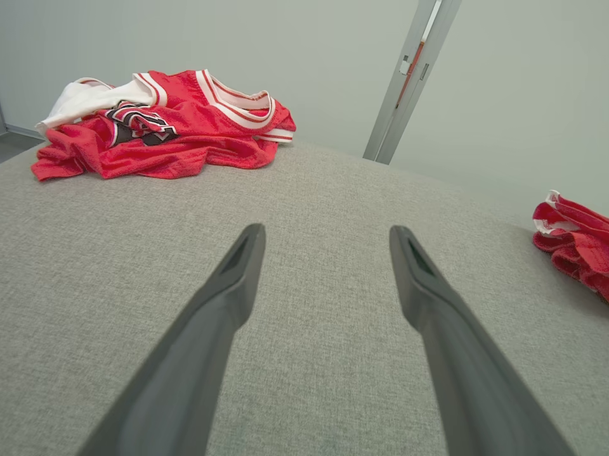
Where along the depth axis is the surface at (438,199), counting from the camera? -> 15.9 inches
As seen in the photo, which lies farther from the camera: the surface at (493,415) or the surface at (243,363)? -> The surface at (243,363)
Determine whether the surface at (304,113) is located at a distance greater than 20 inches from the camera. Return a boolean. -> True
